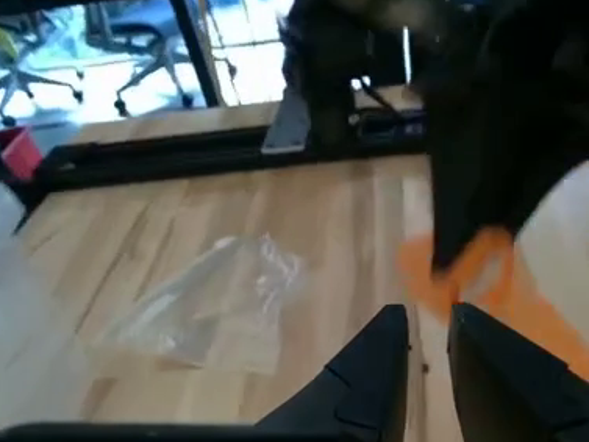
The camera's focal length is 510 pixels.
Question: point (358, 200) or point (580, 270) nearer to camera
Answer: point (580, 270)

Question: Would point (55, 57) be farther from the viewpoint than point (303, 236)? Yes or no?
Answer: yes

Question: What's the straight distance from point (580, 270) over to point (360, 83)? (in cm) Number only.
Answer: 37.9

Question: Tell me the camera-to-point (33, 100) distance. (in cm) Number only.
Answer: 328.7

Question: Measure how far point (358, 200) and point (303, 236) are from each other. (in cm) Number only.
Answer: 7.2

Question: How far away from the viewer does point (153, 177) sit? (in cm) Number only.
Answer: 63.9

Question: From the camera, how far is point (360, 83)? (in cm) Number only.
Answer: 65.3

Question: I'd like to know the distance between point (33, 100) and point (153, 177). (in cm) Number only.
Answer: 305.5

